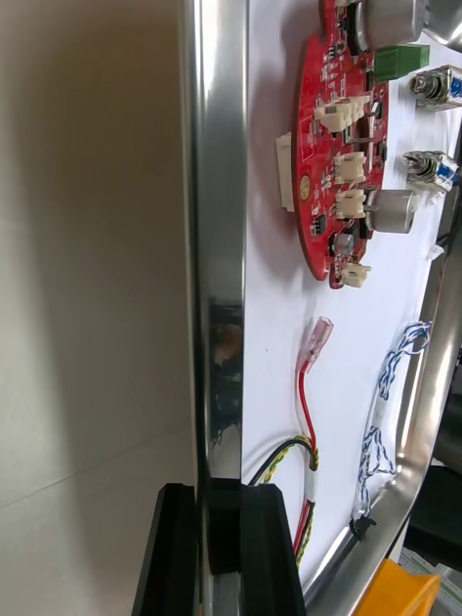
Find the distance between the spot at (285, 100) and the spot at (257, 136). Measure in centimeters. Approx. 2.0 centimeters
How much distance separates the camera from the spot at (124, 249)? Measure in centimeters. Approx. 13.0 centimeters
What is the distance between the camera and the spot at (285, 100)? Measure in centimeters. Approx. 15.3 centimeters
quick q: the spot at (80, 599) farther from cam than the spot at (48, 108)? Yes
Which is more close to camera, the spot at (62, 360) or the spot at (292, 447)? The spot at (62, 360)
